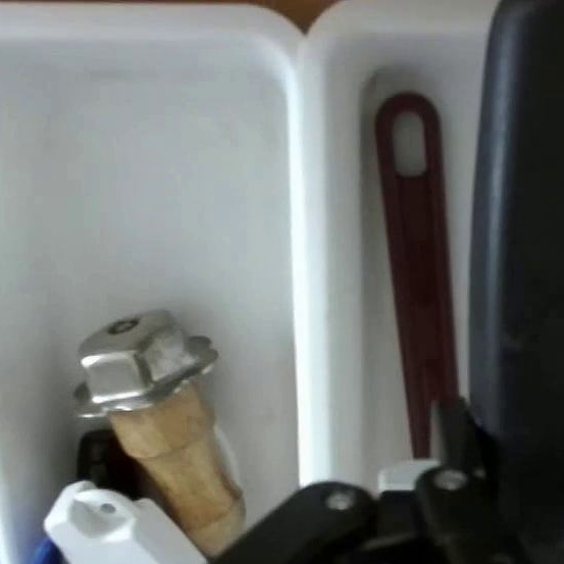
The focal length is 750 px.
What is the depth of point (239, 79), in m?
0.217
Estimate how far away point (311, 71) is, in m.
0.179
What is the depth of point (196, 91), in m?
0.220
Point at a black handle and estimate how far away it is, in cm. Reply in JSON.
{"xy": [557, 224], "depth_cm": 13.6}
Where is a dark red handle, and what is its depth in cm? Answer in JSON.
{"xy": [423, 266], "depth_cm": 23.2}
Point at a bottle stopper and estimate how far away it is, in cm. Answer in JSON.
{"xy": [164, 418], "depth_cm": 21.8}
